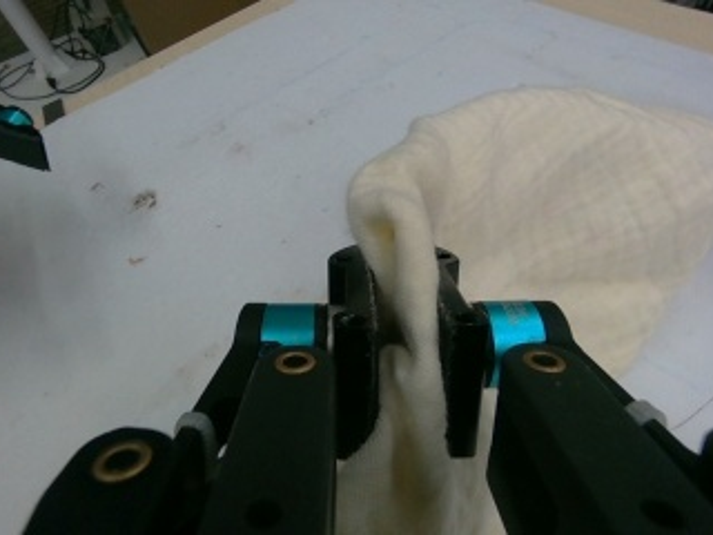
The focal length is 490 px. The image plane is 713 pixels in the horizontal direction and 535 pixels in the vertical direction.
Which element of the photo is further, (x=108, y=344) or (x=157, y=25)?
(x=157, y=25)

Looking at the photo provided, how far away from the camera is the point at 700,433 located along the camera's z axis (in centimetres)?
17.5

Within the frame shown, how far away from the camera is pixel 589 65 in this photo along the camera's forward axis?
31.6 centimetres

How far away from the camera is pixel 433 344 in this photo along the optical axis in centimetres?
8.8

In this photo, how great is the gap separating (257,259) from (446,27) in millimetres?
253

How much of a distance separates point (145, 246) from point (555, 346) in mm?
269

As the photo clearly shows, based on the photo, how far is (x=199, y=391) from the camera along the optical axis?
0.721 ft

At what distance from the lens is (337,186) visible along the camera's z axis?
0.29 m

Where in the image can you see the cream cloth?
(580, 224)

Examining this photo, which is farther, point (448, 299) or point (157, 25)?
point (157, 25)

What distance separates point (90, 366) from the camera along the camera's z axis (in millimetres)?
241

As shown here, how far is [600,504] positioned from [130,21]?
220.0 centimetres

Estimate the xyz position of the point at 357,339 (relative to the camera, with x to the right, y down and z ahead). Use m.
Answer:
(0.000, 0.012, 0.083)

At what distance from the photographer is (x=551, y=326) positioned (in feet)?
0.27

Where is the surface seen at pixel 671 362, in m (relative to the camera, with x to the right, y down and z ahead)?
(0.123, 0.037, 0.192)

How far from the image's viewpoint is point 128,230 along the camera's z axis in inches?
11.92

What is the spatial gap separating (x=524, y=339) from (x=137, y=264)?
0.837ft

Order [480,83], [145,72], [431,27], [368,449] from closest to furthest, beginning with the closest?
1. [368,449]
2. [480,83]
3. [431,27]
4. [145,72]
